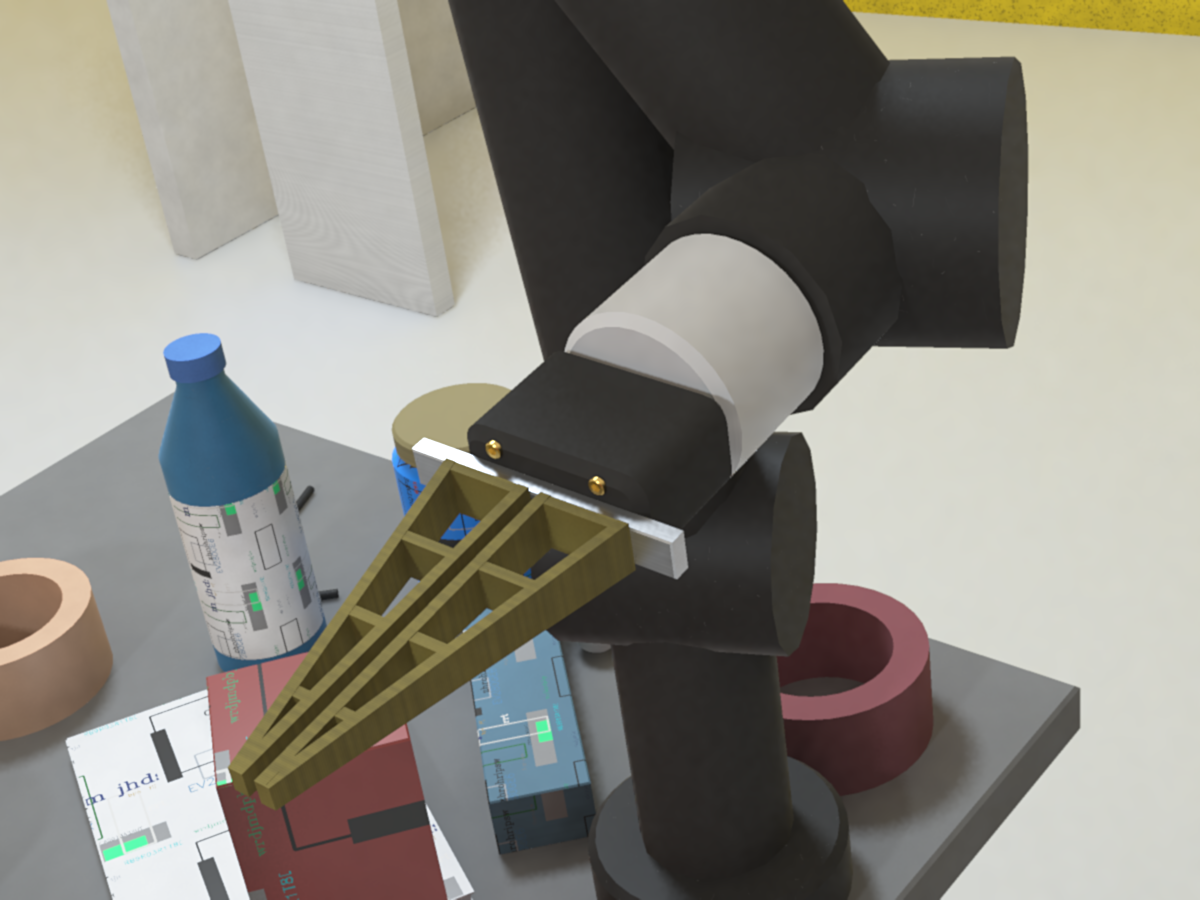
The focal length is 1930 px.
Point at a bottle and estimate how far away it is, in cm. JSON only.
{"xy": [236, 513], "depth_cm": 101.1}
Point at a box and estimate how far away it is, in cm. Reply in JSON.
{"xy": [532, 748], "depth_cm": 93.3}
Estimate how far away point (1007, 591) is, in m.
2.123
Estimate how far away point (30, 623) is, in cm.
112.3
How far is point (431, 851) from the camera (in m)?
0.715
